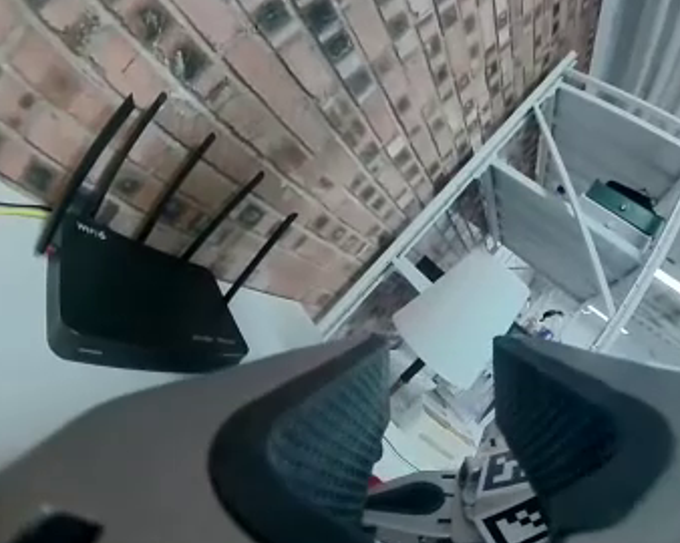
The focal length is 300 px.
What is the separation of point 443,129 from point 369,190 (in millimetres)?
274

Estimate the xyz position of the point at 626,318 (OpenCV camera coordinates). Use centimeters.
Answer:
(68.0, 17.2, 55.7)

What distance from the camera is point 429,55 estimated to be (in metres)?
0.528

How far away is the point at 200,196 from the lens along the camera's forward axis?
20.55 inches

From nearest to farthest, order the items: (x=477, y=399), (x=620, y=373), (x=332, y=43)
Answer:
(x=620, y=373)
(x=332, y=43)
(x=477, y=399)

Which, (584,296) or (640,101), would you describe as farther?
(584,296)

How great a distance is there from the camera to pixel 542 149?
1.222 meters

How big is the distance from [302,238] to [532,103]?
2.851 ft

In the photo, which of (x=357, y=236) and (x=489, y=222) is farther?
(x=489, y=222)

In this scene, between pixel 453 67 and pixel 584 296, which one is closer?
pixel 453 67

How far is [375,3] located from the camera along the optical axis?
393 mm

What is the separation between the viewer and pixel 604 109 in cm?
69.0

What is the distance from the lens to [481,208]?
1291 millimetres

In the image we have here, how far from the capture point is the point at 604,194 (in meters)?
0.688

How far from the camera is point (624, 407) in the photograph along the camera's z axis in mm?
46

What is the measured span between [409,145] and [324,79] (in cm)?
31.6

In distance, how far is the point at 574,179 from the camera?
1227mm

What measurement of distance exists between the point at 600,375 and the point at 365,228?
809 mm

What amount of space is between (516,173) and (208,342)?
0.916 metres

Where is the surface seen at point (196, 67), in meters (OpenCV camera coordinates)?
(-0.218, -0.259, 0.366)

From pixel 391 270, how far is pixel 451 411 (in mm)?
628

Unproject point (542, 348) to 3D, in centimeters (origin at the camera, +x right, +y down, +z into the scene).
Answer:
(5.8, 2.7, 8.1)

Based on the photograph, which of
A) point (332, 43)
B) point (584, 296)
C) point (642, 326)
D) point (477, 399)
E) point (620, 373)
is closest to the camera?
point (620, 373)
